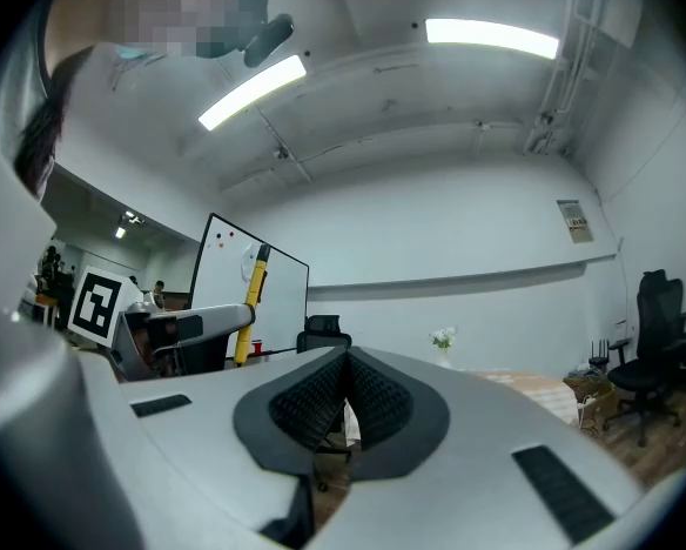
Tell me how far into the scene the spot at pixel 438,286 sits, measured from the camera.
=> 1.56 m
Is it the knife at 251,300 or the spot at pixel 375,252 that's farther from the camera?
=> The spot at pixel 375,252
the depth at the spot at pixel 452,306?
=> 1.47 m
